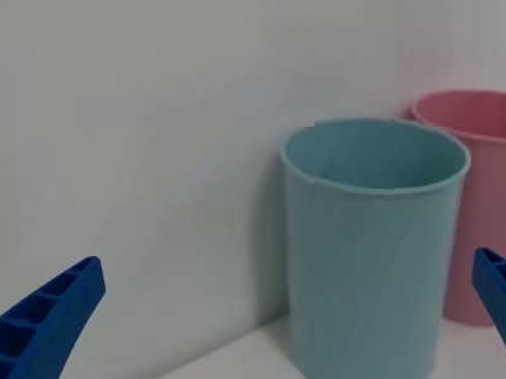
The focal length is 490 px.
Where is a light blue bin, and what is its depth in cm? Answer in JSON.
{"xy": [369, 230], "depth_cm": 37.4}
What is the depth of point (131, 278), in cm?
43.3
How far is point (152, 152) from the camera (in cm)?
41.1
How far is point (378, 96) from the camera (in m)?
0.532
